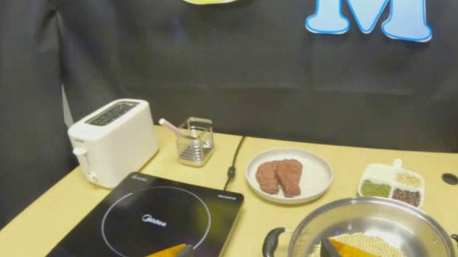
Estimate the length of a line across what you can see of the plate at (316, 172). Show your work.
Real size ≈ 21.3 cm
Edges: (246, 176), (332, 176)
Size in pixels = 332 - 246 = 86 px
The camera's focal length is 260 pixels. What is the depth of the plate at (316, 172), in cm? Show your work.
Depth = focal length · real size / size in pixels = 260 · 21.3 / 86 = 64.4 cm
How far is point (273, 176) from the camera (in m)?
0.613
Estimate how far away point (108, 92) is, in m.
0.901
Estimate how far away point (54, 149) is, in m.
0.775
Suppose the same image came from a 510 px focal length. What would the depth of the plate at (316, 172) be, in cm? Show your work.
Depth = focal length · real size / size in pixels = 510 · 21.3 / 86 = 126.3 cm
